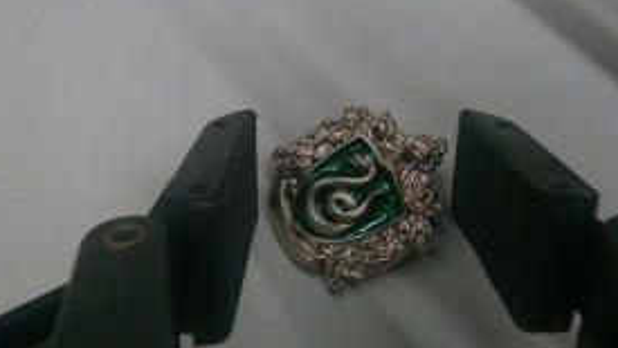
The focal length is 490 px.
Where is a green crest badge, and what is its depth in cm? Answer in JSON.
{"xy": [353, 200], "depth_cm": 10.0}
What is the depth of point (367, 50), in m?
0.12
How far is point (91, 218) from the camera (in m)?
0.11
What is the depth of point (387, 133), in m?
0.10
